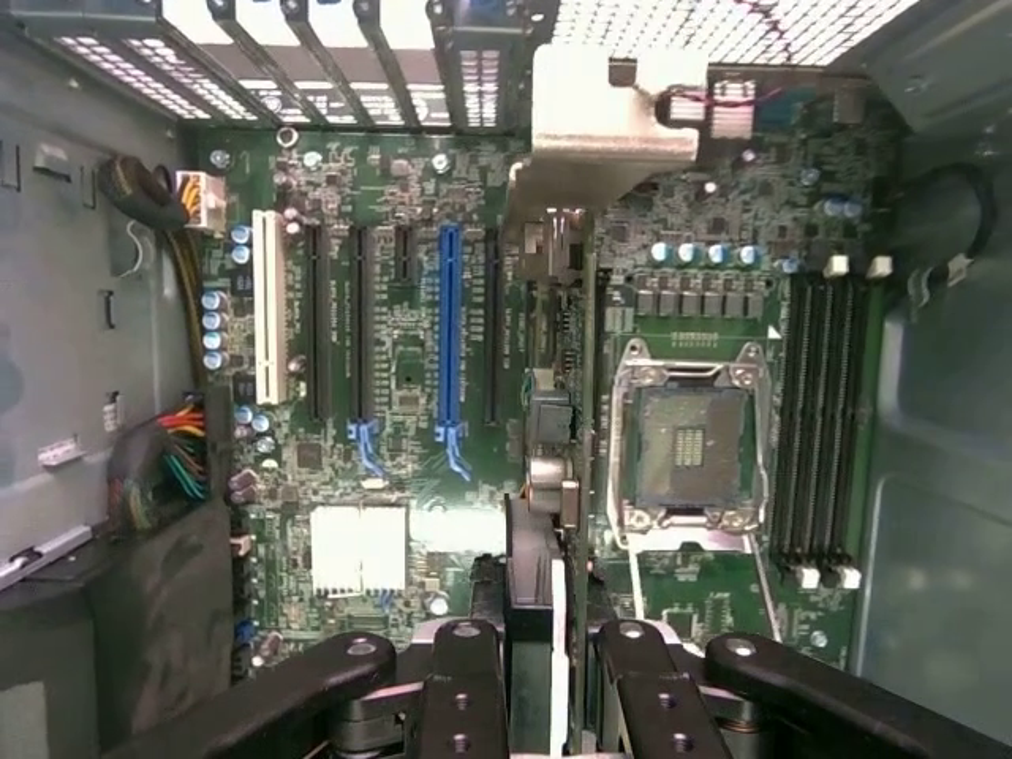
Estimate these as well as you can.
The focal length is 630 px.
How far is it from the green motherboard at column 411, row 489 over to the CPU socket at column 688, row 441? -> 0.134 m
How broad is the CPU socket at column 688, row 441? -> 0.076 m
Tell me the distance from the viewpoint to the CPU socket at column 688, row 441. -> 0.298 m
